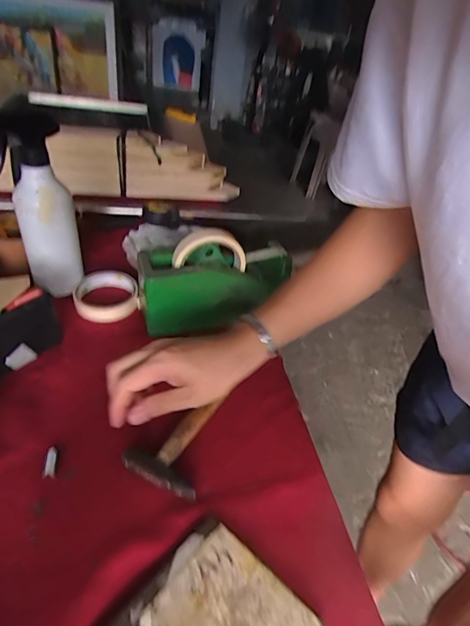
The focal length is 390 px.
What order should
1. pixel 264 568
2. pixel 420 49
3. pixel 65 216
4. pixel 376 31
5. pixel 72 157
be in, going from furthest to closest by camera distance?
pixel 72 157 > pixel 65 216 > pixel 264 568 > pixel 376 31 > pixel 420 49

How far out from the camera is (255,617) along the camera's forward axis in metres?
0.279

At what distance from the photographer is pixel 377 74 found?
28.2 centimetres

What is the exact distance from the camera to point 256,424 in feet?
1.362

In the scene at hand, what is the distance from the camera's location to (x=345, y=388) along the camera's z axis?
4.790 ft

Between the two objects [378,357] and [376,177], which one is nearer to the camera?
[376,177]

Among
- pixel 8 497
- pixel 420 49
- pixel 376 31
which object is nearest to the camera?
pixel 420 49

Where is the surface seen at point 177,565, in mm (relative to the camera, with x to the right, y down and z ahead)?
(-44, 196, 301)

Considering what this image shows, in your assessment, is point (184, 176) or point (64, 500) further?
point (184, 176)

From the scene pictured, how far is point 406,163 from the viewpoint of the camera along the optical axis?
299 millimetres

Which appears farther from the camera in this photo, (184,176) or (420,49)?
(184,176)

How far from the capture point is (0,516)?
1.068 feet

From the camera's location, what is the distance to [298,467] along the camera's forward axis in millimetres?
386

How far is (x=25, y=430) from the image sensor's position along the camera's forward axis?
1.256 ft

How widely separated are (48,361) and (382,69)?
446 millimetres

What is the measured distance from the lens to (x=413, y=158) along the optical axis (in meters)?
0.286

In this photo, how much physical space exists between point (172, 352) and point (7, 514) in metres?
0.192

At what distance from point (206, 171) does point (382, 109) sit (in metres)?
0.602

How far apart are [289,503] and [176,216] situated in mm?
536

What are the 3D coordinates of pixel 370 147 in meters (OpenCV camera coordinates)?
(0.113, -0.138, 0.322)

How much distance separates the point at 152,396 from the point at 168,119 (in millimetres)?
1118

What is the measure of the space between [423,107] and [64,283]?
1.570 ft

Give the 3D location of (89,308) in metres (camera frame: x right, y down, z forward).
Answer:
(-0.191, -0.005, 0.510)
